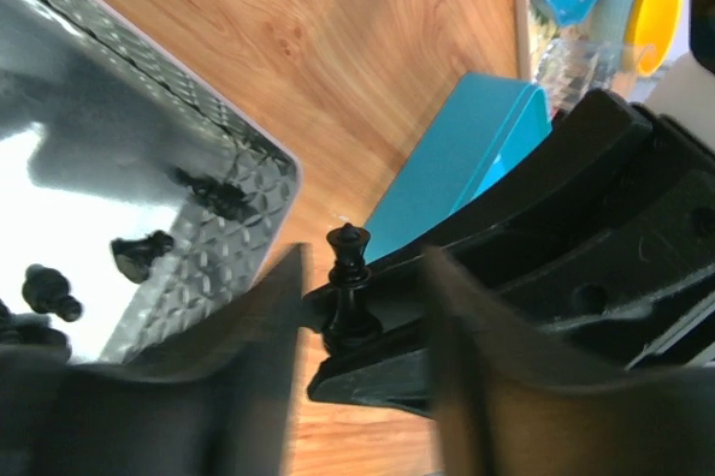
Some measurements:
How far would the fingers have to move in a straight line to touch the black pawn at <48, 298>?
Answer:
12.9 centimetres
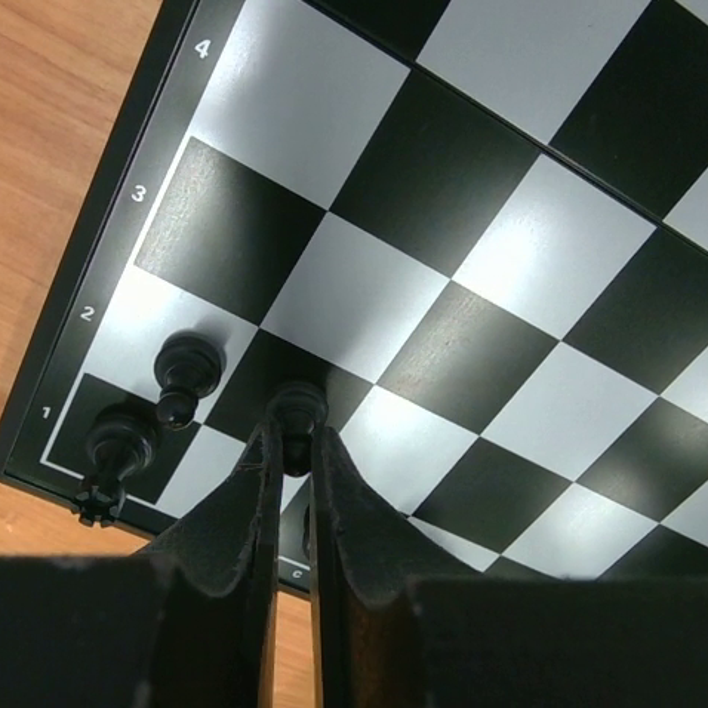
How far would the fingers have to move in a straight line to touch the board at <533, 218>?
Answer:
7.1 centimetres
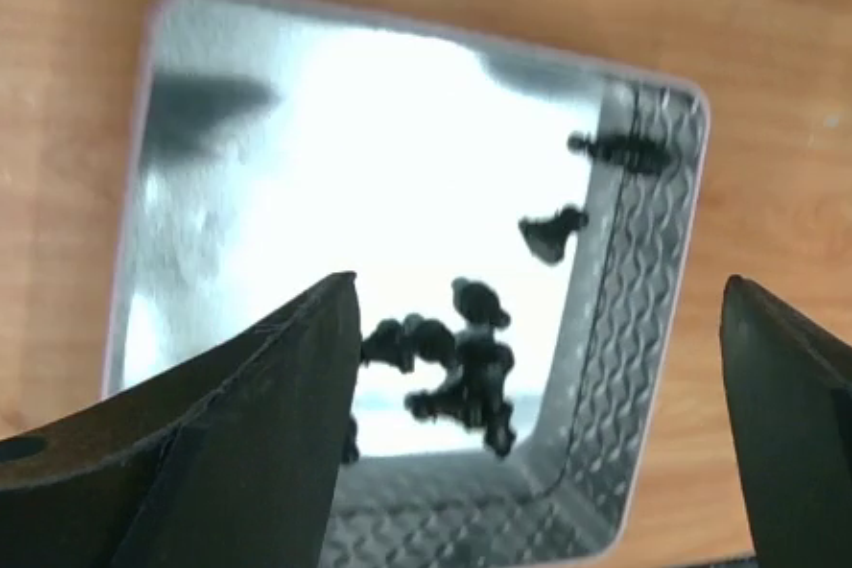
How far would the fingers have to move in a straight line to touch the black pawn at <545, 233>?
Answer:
15.4 centimetres
